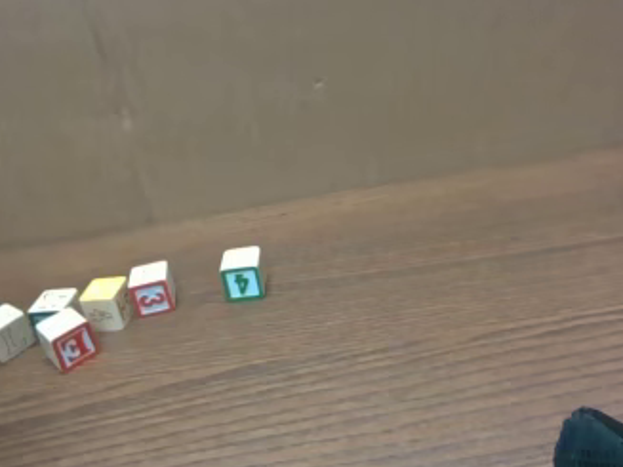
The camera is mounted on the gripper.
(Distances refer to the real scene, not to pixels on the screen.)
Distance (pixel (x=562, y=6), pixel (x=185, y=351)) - 45 cm
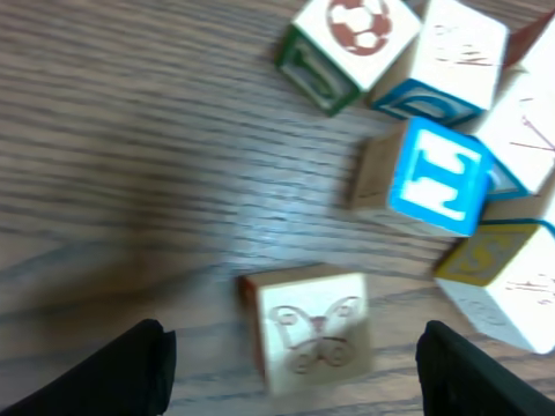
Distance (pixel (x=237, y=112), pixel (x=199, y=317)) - 7 cm
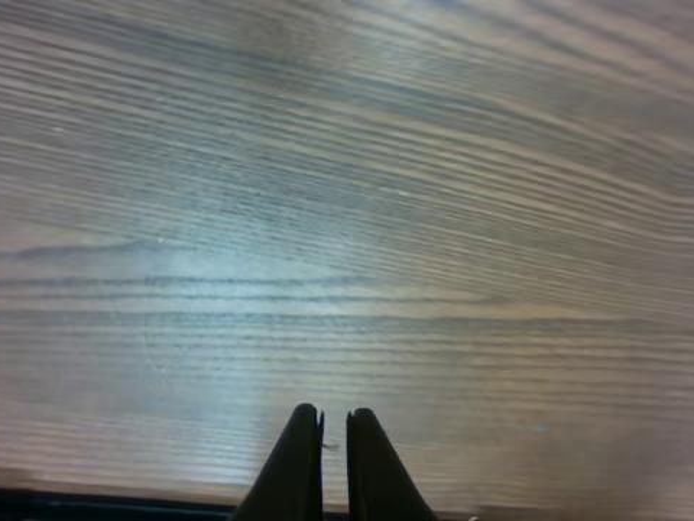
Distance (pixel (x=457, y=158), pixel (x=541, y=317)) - 11 cm
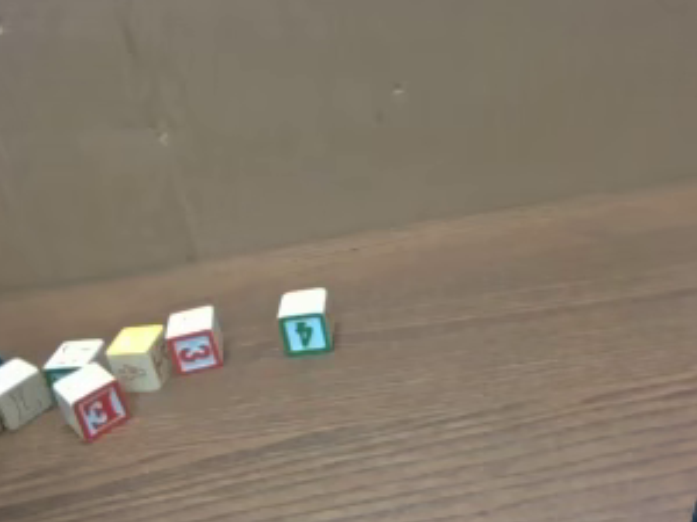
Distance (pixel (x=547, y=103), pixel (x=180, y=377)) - 35 cm
